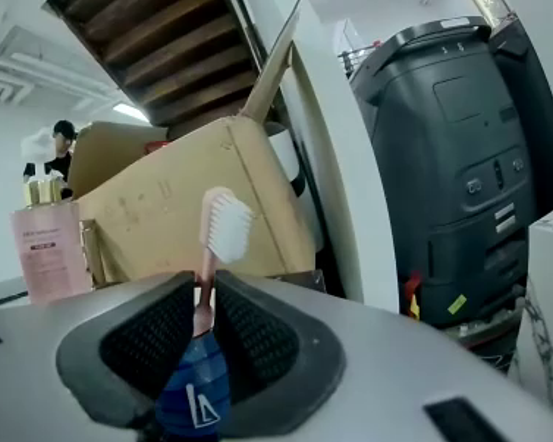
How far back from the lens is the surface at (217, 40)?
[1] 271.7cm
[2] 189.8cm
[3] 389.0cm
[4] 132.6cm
4
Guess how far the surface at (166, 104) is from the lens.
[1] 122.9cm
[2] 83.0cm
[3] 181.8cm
3
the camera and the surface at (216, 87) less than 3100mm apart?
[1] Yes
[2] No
1
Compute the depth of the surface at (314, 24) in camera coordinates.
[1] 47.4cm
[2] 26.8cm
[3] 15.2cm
1
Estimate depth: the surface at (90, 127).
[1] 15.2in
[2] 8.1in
1
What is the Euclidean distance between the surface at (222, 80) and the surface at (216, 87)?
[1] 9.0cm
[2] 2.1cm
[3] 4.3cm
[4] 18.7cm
1
